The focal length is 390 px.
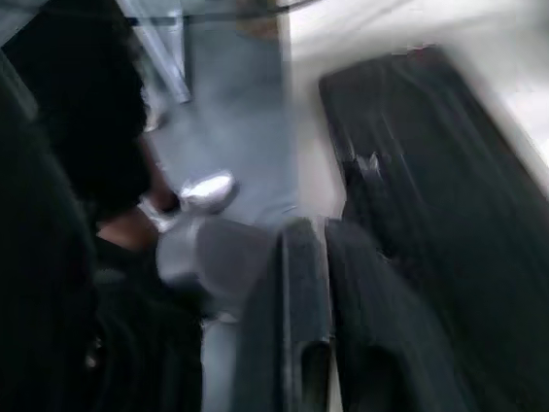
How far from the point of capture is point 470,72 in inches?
9.87

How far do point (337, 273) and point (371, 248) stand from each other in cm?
1.0

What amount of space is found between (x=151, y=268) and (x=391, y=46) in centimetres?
28.5

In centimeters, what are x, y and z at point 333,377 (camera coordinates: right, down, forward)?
(1.1, 3.0, 6.8)

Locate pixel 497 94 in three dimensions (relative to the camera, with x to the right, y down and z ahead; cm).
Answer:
(13.6, -6.8, 23.5)

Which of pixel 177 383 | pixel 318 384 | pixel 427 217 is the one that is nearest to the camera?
pixel 318 384

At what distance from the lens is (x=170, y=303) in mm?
359

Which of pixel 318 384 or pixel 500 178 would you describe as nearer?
pixel 318 384

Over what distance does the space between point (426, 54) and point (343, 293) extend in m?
0.253

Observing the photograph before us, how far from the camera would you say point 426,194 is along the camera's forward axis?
0.204 meters

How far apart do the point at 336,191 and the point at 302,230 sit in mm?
139

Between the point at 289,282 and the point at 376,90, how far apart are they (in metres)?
0.217

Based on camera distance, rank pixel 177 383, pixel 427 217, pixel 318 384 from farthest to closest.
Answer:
pixel 177 383 → pixel 427 217 → pixel 318 384

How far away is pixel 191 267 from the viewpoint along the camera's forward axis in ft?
1.164

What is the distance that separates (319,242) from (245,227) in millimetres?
349

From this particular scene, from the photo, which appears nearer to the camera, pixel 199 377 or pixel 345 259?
pixel 345 259

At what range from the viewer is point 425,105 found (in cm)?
24.0

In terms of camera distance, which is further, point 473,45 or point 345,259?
point 473,45

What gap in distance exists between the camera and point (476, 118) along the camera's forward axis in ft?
0.741

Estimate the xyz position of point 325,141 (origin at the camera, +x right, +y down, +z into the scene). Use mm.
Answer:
(33, -41, 246)

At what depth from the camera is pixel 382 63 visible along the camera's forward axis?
0.903 ft

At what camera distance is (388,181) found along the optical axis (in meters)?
0.215

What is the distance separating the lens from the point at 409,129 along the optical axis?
0.232 m
